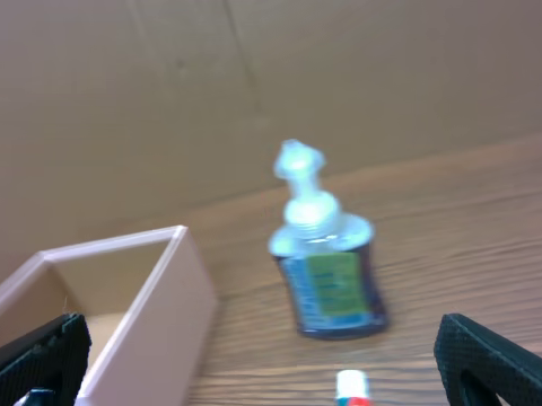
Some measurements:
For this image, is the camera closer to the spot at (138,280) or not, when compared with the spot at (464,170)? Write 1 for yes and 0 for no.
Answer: 1
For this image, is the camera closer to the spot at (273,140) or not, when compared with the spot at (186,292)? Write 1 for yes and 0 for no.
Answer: 0
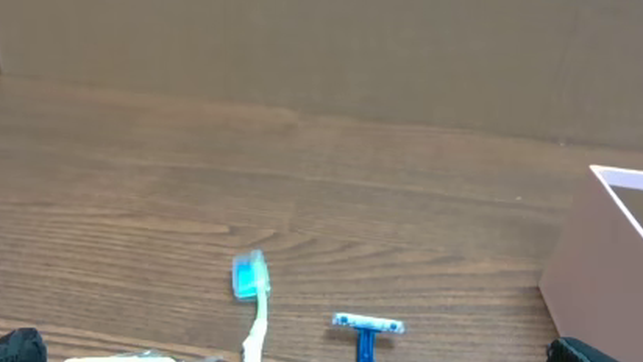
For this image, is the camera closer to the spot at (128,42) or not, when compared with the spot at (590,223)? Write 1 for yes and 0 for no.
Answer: 0
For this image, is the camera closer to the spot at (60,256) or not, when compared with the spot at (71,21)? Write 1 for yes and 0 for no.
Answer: 1
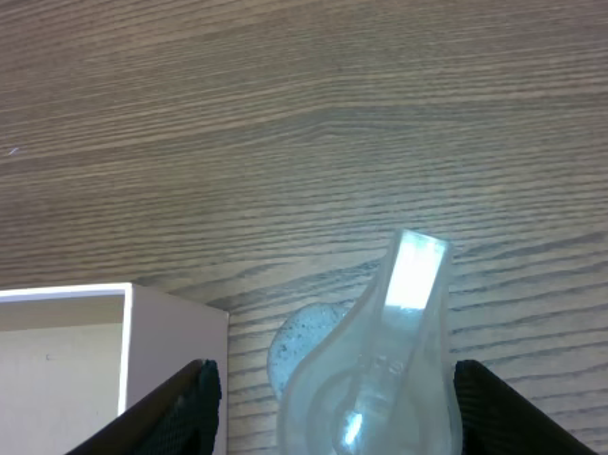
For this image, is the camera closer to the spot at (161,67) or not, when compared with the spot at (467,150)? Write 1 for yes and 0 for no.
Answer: 0
